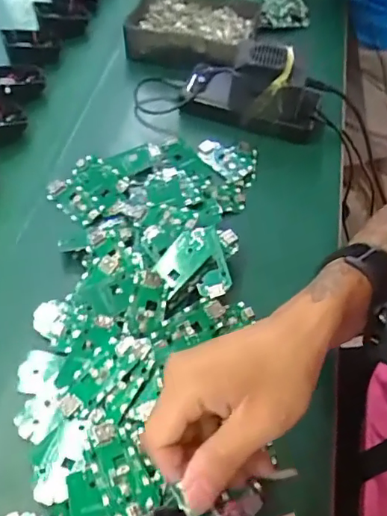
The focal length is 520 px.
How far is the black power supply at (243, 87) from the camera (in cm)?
57.5
